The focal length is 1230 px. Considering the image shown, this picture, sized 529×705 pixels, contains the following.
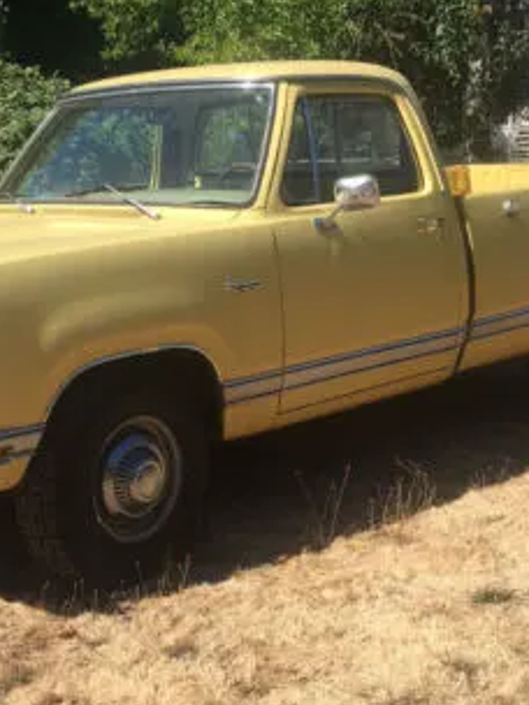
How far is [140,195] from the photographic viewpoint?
16.9 ft

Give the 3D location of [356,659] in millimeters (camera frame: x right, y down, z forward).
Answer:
(288, 964, 3829)

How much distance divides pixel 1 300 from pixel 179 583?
1275mm

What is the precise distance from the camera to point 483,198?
19.0ft

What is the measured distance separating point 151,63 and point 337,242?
18690 mm

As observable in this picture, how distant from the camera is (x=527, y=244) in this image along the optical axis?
597 centimetres

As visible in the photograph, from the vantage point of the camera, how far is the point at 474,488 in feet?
18.5

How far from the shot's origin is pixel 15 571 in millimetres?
4620

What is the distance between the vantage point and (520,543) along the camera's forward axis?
4875 mm

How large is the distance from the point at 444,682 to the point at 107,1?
1900 centimetres

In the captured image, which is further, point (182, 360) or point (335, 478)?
point (335, 478)

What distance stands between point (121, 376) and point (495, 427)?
3025 millimetres

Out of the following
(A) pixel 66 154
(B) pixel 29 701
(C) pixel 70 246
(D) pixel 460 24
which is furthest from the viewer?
(D) pixel 460 24

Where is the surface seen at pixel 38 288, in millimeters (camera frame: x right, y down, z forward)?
(-735, -206, 4006)

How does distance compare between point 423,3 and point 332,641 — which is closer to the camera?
point 332,641

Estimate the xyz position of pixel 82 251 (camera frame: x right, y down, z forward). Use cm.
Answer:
(-62, -34, 421)

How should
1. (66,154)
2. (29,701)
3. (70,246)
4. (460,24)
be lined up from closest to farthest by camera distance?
(29,701) < (70,246) < (66,154) < (460,24)

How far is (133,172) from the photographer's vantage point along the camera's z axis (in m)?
5.32

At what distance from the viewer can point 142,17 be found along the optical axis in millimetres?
20932

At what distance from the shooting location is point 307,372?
4.92 meters

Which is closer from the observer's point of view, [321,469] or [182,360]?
[182,360]

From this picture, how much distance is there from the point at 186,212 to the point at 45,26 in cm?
2098

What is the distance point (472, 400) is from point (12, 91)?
4143mm
